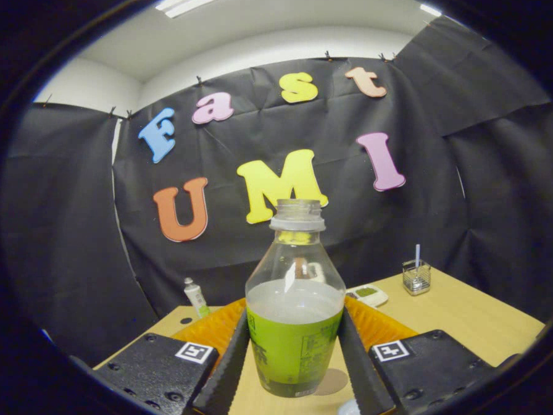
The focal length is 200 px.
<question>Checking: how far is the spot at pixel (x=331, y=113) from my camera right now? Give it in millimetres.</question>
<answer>820</answer>
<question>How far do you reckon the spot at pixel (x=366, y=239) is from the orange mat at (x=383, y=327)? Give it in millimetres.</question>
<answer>718</answer>
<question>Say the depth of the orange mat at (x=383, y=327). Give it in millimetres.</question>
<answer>76</answer>
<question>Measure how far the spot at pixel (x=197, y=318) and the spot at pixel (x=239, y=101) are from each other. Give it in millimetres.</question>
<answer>1146</answer>
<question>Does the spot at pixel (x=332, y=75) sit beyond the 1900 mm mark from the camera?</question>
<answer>No</answer>
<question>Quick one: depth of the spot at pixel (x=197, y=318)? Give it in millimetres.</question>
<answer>564</answer>
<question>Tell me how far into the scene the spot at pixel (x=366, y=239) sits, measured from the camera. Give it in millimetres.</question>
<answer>724</answer>
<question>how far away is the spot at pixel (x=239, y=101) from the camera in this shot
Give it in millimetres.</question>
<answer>899</answer>
